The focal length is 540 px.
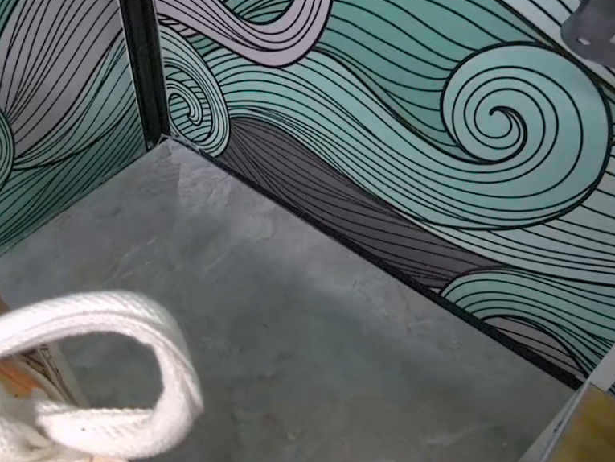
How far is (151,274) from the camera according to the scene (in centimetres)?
59.3

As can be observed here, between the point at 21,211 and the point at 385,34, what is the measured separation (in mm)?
477

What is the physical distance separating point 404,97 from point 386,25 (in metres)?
0.063

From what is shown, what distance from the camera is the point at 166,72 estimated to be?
73.2cm

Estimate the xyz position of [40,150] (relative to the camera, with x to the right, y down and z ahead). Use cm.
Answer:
(-33.7, -9.4, 65.4)

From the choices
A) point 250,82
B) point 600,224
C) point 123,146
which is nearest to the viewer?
point 600,224

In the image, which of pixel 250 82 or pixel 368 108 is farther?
pixel 250 82

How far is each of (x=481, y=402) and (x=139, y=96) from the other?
1.836ft

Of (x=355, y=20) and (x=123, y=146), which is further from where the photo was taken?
(x=123, y=146)

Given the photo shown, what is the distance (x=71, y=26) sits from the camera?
623 millimetres

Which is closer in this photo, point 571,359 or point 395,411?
point 395,411

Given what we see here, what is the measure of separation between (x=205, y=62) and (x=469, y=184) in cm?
34.1

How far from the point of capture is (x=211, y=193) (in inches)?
27.07

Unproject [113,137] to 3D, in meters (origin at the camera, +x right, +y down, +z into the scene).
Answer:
(-0.273, -0.121, 0.745)

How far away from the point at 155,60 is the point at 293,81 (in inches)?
8.80

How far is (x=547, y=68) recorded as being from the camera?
1.499 feet

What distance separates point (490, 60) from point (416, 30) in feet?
0.220

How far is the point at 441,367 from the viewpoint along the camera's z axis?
0.545 metres

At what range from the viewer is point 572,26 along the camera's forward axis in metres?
0.281

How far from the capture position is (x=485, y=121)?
50.7 centimetres

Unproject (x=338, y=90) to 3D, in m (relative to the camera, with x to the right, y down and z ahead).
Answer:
(0.026, -0.130, 0.582)

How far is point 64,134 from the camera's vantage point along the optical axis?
2.211 ft

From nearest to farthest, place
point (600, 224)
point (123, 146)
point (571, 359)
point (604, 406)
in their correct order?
point (604, 406) → point (600, 224) → point (571, 359) → point (123, 146)
